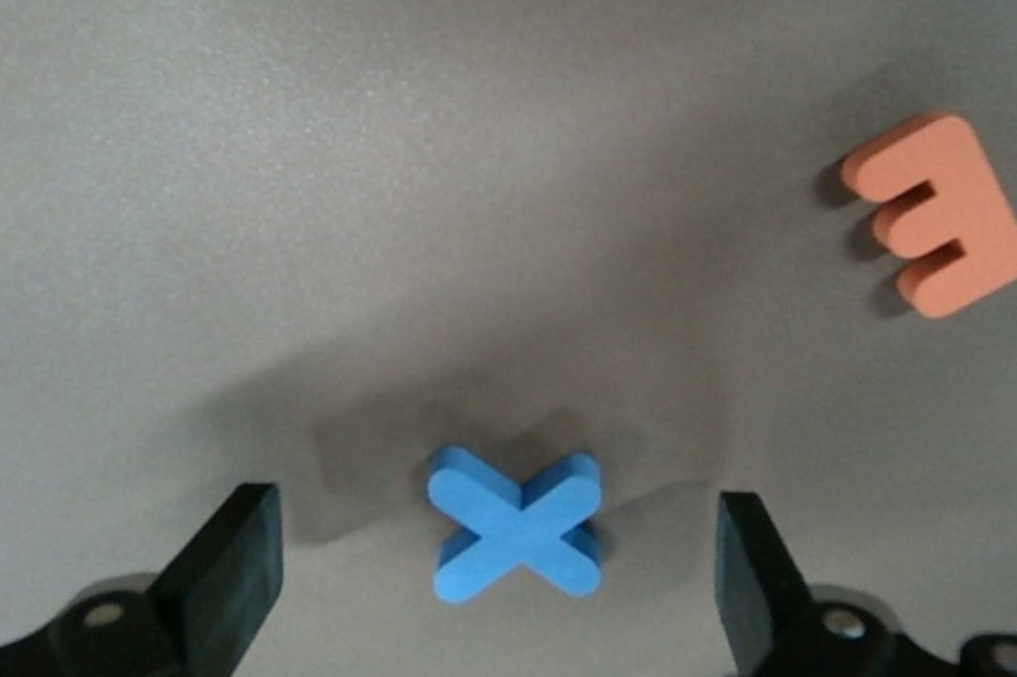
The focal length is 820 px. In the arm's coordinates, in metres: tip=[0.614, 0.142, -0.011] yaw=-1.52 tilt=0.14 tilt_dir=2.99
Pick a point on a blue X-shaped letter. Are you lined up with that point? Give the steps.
Blue X-shaped letter: at (531, 525)
Going straight down, the gripper lands at: (498, 536)
Error right in the image ≈ 0.008 m
Error up in the image ≈ 0.011 m
Image right, in the arm's axes = (cos(yaw), sin(yaw)) = (cos(-1.52), sin(-1.52)) = (0.051, -0.999)
Image up, in the arm's axes = (-sin(yaw), cos(yaw)) = (0.999, 0.051)
Move = error right × image right + error up × image up = 0.008 × (0.051, -0.999) + 0.011 × (0.999, 0.051) = (0.011, -0.007) m
New position = tip + move = (0.614, 0.142) + (0.011, -0.007) = (0.625, 0.135) m
Length of the move = √(0.011² + (-0.007)²) = 0.013 m
Lined up (within 0.02 m)? 0.013 < 0.02, so yes
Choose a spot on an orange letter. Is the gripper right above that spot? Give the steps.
Orange letter: at (946, 219)
Going straight down, the gripper lands at: (498, 536)
Error right in the image ≈ 0.078 m
Error up in the image ≈ 0.067 m
Image right, in the arm's axes = (cos(yaw), sin(yaw)) = (cos(-1.52), sin(-1.52)) = (0.051, -0.999)
Image up, in the arm's axes = (-sin(yaw), cos(yaw)) = (0.999, 0.051)
Move = error right × image right + error up × image up = 0.078 × (0.051, -0.999) + 0.067 × (0.999, 0.051) = (0.071, -0.075) m
New position = tip + move = (0.614, 0.142) + (0.071, -0.075) = (0.685, 0.067) m
Length of the move = √(0.071² + (-0.075)²) = 0.103 m
Lined up (within 0.02 m)? 0.103 ≥ 0.02, so no
